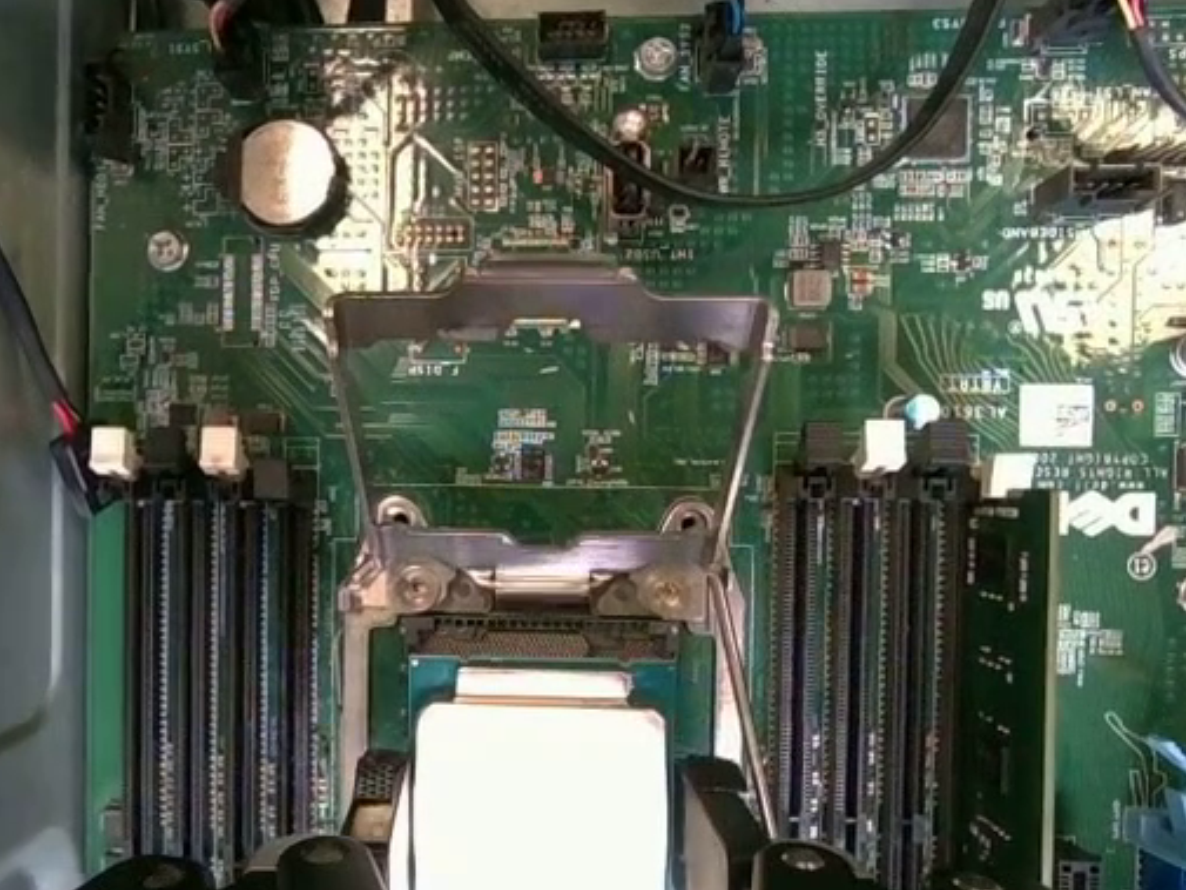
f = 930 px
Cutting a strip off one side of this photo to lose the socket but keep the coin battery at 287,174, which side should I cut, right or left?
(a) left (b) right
(b)
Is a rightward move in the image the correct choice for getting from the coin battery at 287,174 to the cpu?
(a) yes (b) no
(a)
